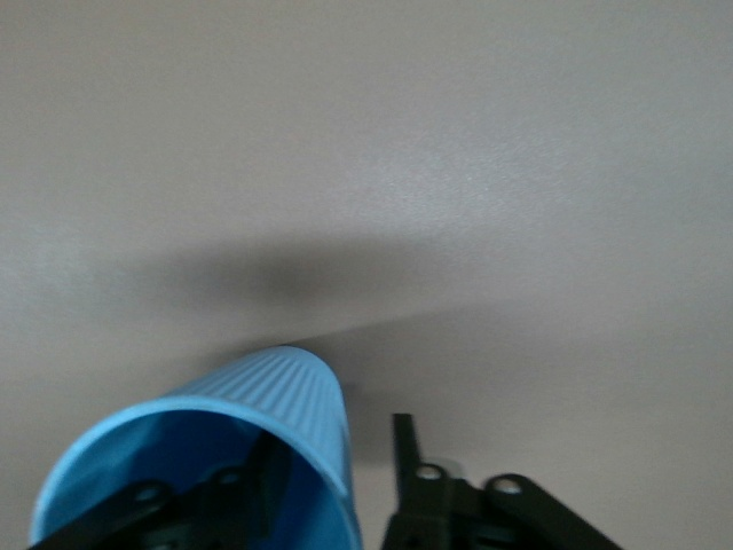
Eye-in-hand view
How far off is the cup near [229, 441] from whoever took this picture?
213 mm

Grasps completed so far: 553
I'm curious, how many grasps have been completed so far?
So far, 553 grasps have been completed.

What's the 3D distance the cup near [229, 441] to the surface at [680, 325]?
222 mm

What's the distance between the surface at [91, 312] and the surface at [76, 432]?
63 mm

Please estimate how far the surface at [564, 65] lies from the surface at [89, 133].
221 mm

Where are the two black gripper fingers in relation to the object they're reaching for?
One finger is inside the cup and the other is to the right of it.

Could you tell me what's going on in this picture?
A ribbed blue cup lies tilted on a plain greyish surface, with one black gripper finger inside it and the other just outside.

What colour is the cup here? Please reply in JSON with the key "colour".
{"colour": "blue"}

